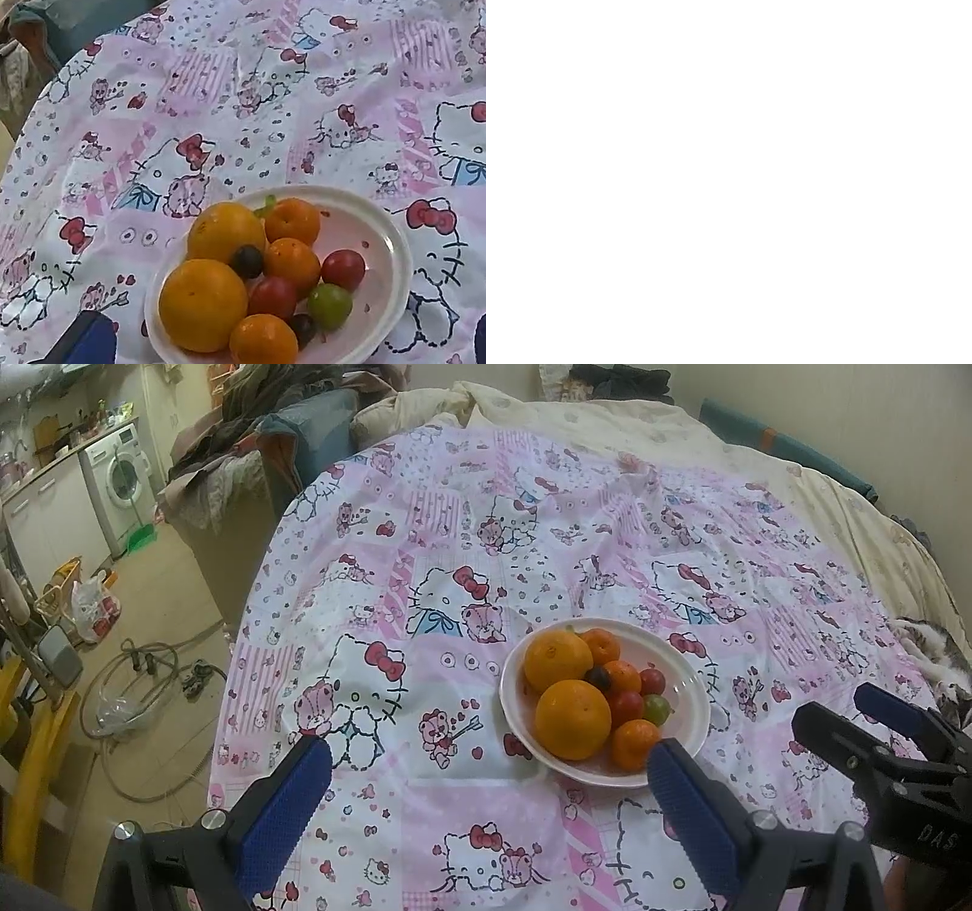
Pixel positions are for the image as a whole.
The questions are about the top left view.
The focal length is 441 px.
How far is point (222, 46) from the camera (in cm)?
65.1
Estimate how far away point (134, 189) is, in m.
0.424
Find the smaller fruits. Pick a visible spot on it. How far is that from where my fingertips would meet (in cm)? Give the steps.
Where the fingertips would meet: pixel (299, 310), depth: about 12.9 cm
Smaller fruits: pixel (291, 264), depth: about 30.2 cm
Ahead = object depth - fingertip depth = 30.2 - 12.9 = 17.3 cm
Right of the fingertips: about -0.3 cm
Down from the fingertips: about 1.5 cm
Straight-line distance = sqrt(ahead^2 + right^2 + down^2) = sqrt(17.3^2 + (-0.3)^2 + 1.5^2) = 17.4 cm
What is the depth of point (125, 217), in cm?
39.4
